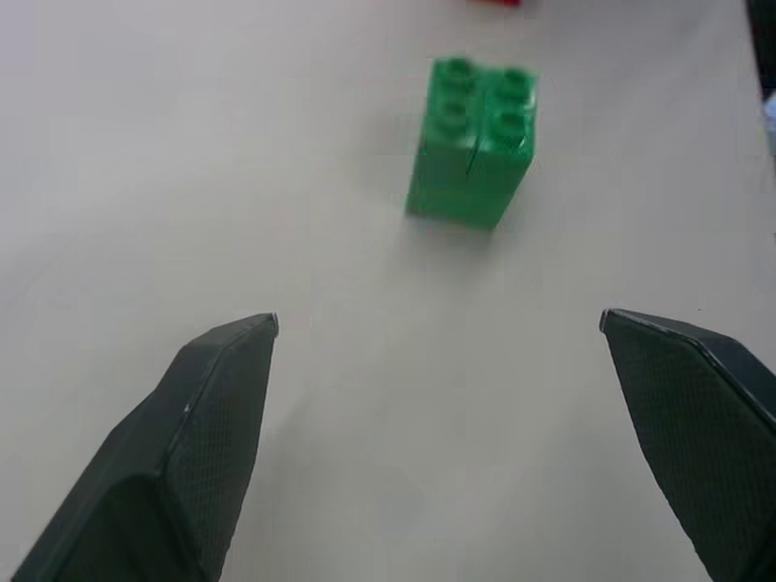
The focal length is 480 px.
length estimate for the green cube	47 mm
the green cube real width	31 mm
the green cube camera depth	132 mm
